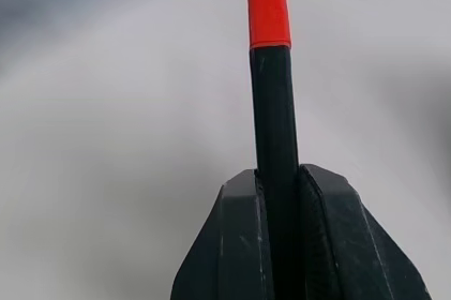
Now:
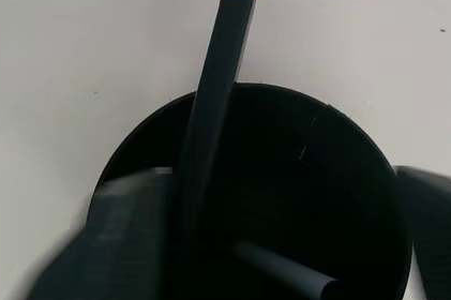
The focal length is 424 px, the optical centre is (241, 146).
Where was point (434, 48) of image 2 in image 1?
out of view
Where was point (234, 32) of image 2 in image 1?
moved
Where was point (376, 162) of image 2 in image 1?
on the gripper
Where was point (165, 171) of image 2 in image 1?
on the gripper
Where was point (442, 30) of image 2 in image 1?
out of view
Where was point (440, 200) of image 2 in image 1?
on the gripper
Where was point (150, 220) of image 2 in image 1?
on the gripper
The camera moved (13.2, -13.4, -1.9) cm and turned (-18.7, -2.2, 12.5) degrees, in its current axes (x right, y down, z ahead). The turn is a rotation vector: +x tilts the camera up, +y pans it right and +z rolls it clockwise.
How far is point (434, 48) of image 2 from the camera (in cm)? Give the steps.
In image 1: out of view, so can't triangulate
Estimated depth ≈ 26.7 cm
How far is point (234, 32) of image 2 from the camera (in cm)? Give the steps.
In image 1: it moved, so can't triangulate
Estimated depth ≈ 12.2 cm
